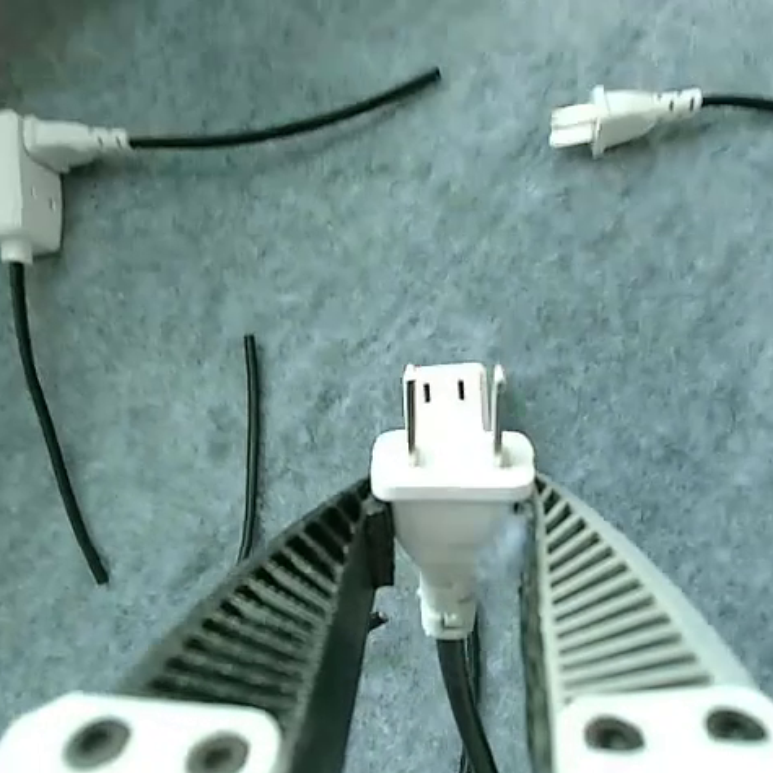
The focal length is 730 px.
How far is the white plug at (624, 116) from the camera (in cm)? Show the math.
Real span ≈ 1.9 cm
Endpoints: (613, 91), (634, 138)
Span in the image = √((634 - 613)² + (138 - 91)²) = 51 px
Distance from the camera = focal length × real span / span in the image = 730 × 1.9 / 51 = 27.2 cm
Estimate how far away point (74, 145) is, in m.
0.292
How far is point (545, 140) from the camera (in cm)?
27.7
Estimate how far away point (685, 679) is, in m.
0.082
